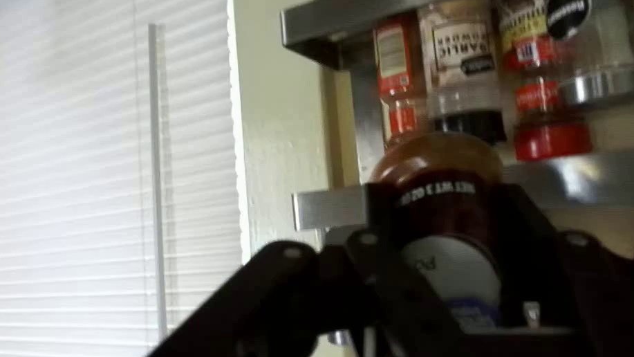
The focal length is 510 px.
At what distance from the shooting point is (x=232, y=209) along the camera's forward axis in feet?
1.906

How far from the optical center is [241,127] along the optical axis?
0.444 m

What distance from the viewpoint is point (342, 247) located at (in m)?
0.131

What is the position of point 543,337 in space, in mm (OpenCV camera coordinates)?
(42, 29, 93)

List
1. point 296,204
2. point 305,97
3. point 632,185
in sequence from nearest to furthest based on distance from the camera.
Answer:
point 632,185 → point 296,204 → point 305,97

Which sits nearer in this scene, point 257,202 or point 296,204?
point 296,204

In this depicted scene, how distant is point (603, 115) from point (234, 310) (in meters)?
0.258

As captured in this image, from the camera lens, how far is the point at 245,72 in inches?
17.45

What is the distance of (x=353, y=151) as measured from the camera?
0.401m

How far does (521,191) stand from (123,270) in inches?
24.33

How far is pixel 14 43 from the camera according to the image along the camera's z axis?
0.832 m

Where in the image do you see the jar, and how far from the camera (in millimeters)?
(446,162), 150 millimeters

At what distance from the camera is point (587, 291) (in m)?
0.096

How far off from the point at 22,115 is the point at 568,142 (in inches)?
31.62

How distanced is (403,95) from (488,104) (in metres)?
0.063

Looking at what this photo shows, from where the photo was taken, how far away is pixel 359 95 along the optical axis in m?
0.401

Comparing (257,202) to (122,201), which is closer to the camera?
(257,202)

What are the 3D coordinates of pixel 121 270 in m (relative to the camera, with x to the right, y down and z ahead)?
(-0.252, 0.119, 0.676)
